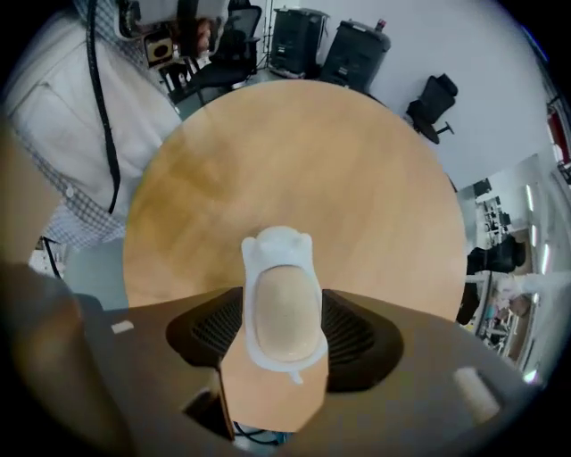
> From this vantage point, how far off is the surface at [353, 275] in metres?
It's roughly 0.195m from the lens.
> Is the distance from the camera to the surface at [403, 275] greater than the distance to the surface at [391, 152]?
no
> Next: depth of the surface at [391, 261] minus depth of the surface at [219, 304]. Measure in metres.
By about 0.142m.
> Which one is closer to the lens, the surface at [342, 183] or the surface at [344, 284], in this image?
That's the surface at [344, 284].
> Compute the norm of the vector from the surface at [219, 304] to the surface at [344, 284]. Measure in metres.
Straight line: 0.188m.
